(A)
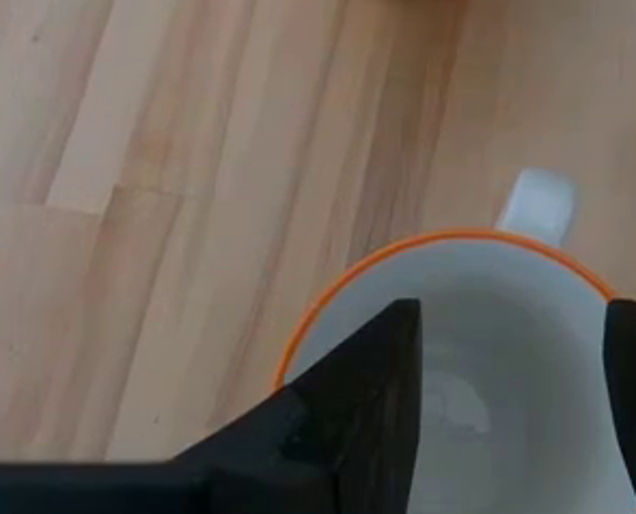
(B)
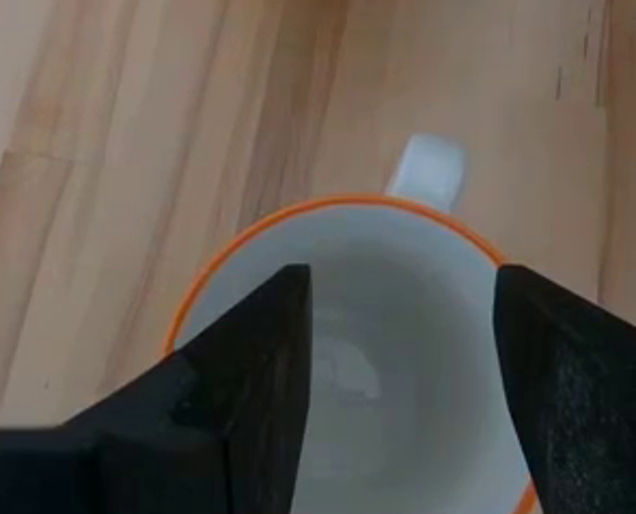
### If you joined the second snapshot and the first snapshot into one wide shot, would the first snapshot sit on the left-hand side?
yes

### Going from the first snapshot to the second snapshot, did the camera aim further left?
no

